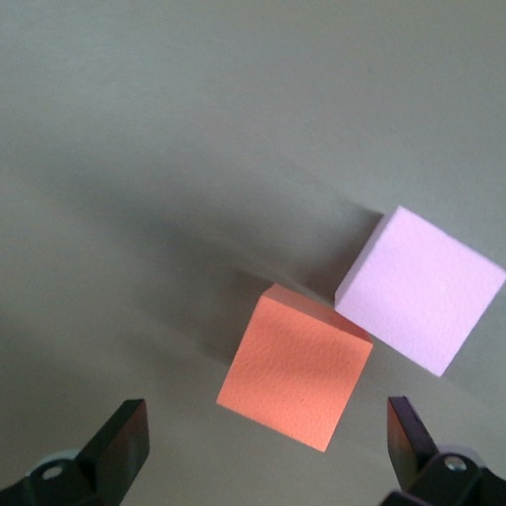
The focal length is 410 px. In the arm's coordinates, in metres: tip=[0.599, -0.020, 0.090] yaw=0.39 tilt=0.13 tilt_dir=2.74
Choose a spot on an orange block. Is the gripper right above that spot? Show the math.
Orange block: pixel (300, 357)
Where the gripper would land: (279, 373)
Error right in the image ≈ 0.010 m
Error up in the image ≈ 0.008 m
Image right, in the arm's axes = (cos(yaw), sin(yaw)) = (cos(0.39), sin(0.39)) = (0.925, 0.380)
Image up, in the arm's axes = (-sin(yaw), cos(yaw)) = (-0.380, 0.925)
Move = error right × image right + error up × image up = 0.010 × (0.925, 0.380) + 0.008 × (-0.380, 0.925) = (0.006, 0.011) m
Target = tip + move = (0.599, -0.020) + (0.006, 0.011) = (0.605, -0.009) m
Distance to move = √(0.006² + 0.011²) = 0.013 m
Lined up (within 0.02 m)? 0.013 < 0.02, so yes
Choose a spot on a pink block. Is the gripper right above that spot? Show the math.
Pink block: pixel (417, 289)
Where the gripper would land: (279, 373)
Error right in the image ≈ 0.067 m
Error up in the image ≈ 0.042 m
Image right, in the arm's axes = (cos(yaw), sin(yaw)) = (cos(0.39), sin(0.39)) = (0.925, 0.380)
Image up, in the arm's axes = (-sin(yaw), cos(yaw)) = (-0.380, 0.925)
Move = error right × image right + error up × image up = 0.067 × (0.925, 0.380) + 0.042 × (-0.380, 0.925) = (0.046, 0.064) m
Target = tip + move = (0.599, -0.020) + (0.046, 0.064) = (0.645, 0.044) m
Distance to move = √(0.046² + 0.064²) = 0.079 m
Lined up (within 0.02 m)? 0.079 ≥ 0.02, so no
